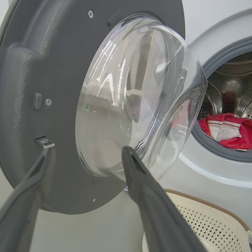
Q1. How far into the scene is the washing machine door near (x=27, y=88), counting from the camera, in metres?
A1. 0.129

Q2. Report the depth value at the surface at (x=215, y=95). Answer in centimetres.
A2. 77.5

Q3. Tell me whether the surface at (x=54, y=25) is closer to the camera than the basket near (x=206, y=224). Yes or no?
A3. yes

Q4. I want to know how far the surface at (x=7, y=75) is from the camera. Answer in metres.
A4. 0.123

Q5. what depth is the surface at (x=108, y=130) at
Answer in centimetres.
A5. 21.8

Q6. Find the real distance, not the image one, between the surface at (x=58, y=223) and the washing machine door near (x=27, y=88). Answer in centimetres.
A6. 53.4

